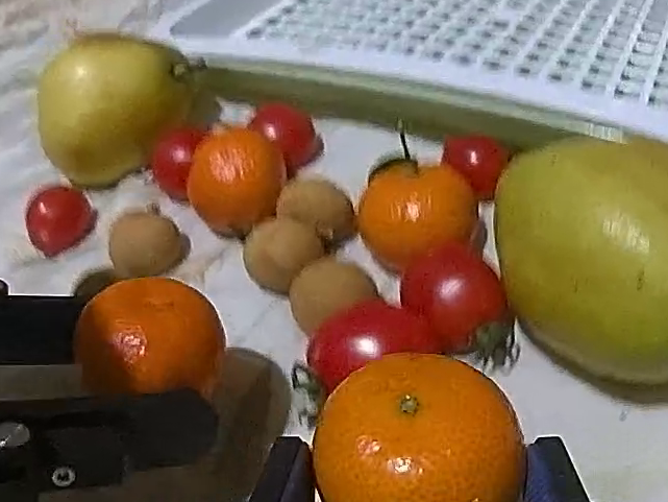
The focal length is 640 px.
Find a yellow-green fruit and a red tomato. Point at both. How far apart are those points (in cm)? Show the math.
Yellow-green fruit: pixel (621, 244), depth ≈ 14.1 cm
Red tomato: pixel (59, 216), depth ≈ 22.8 cm
Offset across the image ≈ 18.9 cm
Depth offset = 22.8 − 14.1 = 8.7 cm
Distance = √(offset across the image² + depth offset²) = √(18.9² + 8.7²) = 20.8 cm
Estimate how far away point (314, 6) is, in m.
0.356
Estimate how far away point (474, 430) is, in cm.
10.9
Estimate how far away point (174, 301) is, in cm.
14.2
